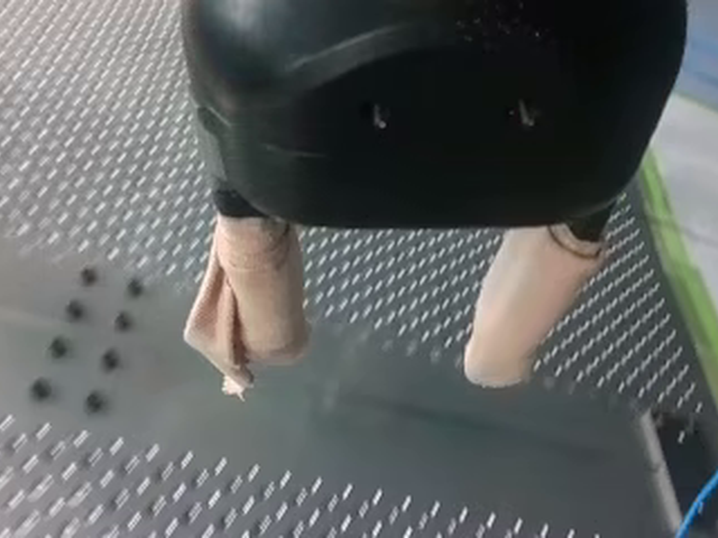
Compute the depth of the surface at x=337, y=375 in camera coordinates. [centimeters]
47.5 cm

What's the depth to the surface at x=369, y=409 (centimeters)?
46.4 cm

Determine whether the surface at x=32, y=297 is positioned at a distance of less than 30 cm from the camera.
no

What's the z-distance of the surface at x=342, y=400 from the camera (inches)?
18.2 in

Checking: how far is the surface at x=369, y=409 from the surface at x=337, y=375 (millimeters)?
32 mm

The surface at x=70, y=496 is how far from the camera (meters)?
0.360 m

